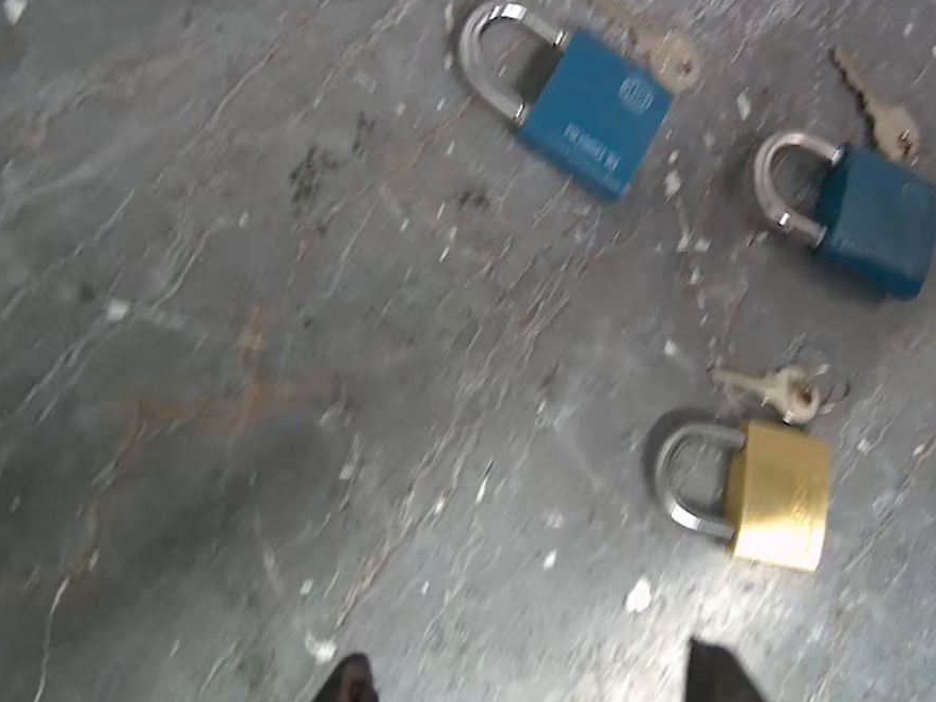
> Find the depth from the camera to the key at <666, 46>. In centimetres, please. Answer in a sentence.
Along the camera's viewing axis, the key at <666, 46> is 22.8 centimetres out.
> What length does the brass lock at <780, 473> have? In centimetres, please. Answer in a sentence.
Taking its longest dimension, the brass lock at <780, 473> measures about 5.1 centimetres.
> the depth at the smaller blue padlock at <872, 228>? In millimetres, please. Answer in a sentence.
The smaller blue padlock at <872, 228> appears at a camera distance of 222 millimetres.
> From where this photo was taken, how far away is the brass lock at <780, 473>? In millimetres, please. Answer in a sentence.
The brass lock at <780, 473> lies at roughly 204 millimetres from the camera.
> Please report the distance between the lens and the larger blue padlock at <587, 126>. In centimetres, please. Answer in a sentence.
The camera sees the larger blue padlock at <587, 126> at a depth of 20.2 centimetres.
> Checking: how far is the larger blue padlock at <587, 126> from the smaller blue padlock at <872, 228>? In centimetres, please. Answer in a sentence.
From the larger blue padlock at <587, 126> to the smaller blue padlock at <872, 228> it is 9.5 centimetres.
